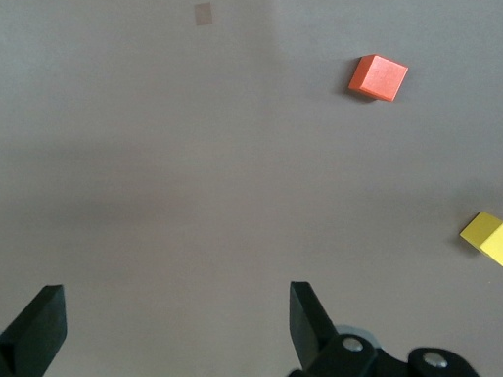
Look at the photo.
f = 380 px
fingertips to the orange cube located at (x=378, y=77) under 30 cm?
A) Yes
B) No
B)
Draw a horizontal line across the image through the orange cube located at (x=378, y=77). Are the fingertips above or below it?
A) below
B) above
A)
